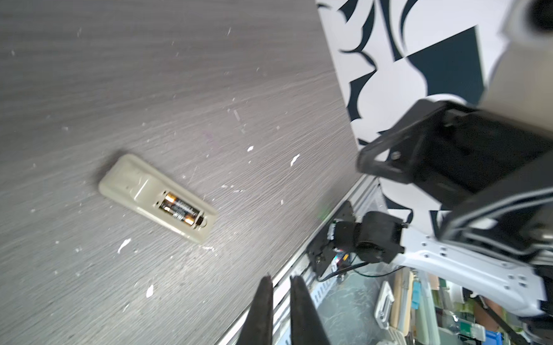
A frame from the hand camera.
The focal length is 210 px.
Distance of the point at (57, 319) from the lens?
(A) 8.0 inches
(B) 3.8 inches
A
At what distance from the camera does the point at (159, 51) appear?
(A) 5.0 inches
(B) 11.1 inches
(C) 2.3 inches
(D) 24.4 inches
B
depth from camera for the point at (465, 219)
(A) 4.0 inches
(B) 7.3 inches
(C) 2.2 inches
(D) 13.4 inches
A
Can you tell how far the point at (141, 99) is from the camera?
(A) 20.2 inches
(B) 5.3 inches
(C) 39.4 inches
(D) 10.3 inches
D
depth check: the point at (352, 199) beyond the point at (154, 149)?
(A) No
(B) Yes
B
